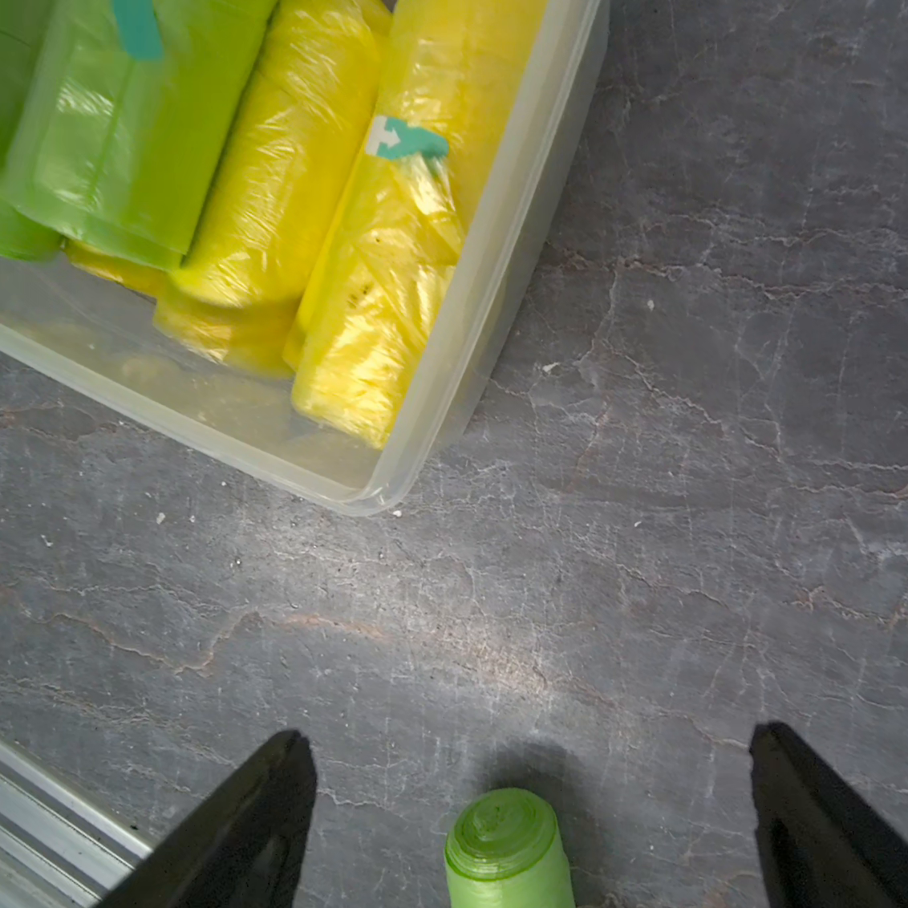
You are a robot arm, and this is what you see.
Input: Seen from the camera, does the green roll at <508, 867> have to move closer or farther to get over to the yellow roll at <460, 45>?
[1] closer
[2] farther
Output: 1
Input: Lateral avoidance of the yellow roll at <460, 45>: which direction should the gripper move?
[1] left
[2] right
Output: 2
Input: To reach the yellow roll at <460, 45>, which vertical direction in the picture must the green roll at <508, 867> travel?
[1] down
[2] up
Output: 2
